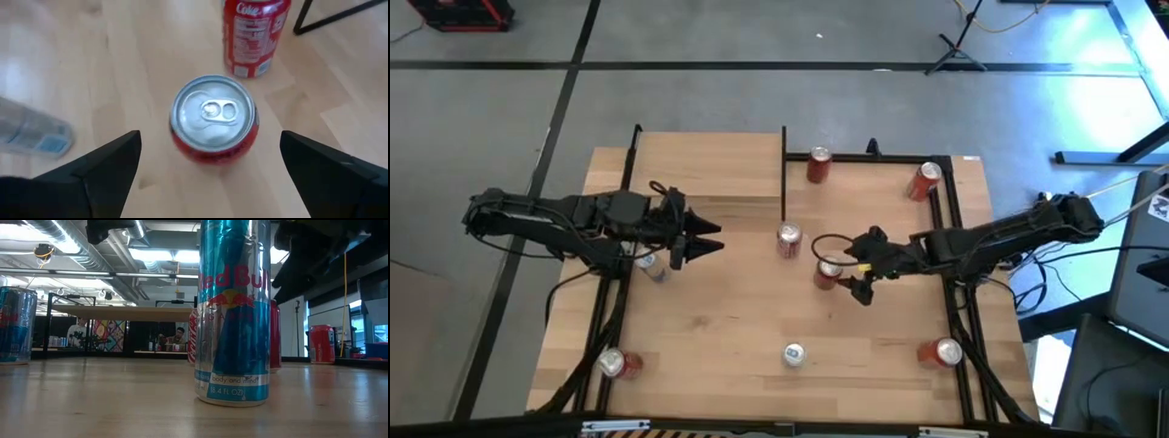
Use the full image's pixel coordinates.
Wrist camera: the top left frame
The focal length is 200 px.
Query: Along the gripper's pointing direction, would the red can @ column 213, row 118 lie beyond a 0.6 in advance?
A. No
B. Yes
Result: B
